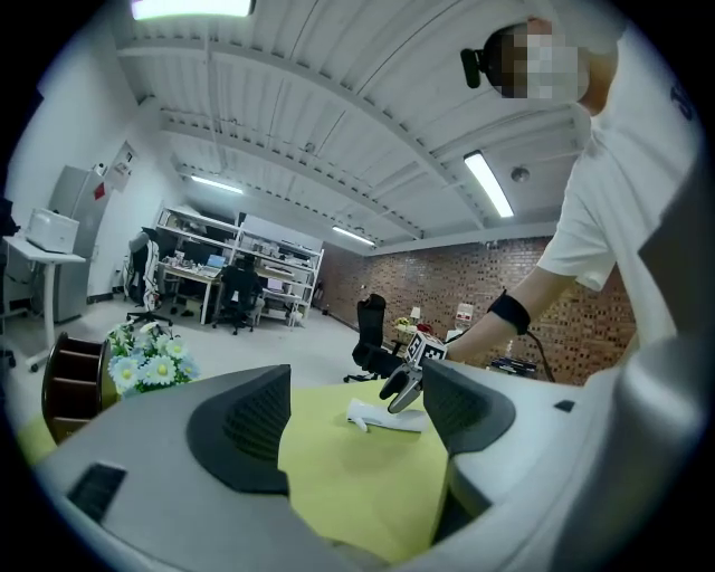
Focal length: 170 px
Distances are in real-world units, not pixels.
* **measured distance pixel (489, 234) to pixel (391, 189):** 6.3 feet
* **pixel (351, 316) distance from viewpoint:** 17.9 feet
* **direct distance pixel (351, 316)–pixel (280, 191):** 13.5 feet
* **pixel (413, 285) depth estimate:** 12.2 feet
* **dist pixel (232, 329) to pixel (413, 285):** 12.1 feet
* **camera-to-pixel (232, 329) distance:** 7.9 feet
